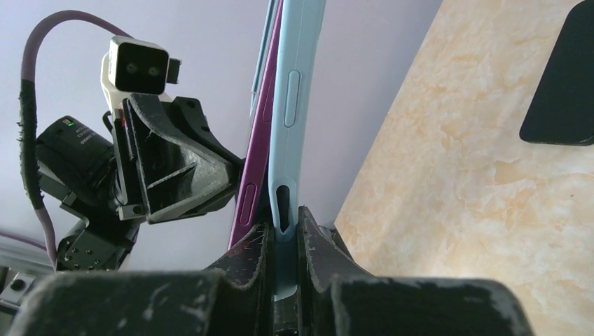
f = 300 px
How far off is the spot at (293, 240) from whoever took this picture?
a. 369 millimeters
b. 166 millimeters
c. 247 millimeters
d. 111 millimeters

d. 111 millimeters

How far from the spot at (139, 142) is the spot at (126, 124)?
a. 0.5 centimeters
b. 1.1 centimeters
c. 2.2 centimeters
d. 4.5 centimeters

c. 2.2 centimeters

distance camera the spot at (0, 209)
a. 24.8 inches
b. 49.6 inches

a. 24.8 inches

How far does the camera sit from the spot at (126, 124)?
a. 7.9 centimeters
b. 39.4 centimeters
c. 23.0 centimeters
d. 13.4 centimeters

c. 23.0 centimeters

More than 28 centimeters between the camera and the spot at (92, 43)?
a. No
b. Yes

b. Yes

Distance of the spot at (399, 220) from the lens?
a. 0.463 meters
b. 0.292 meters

a. 0.463 meters

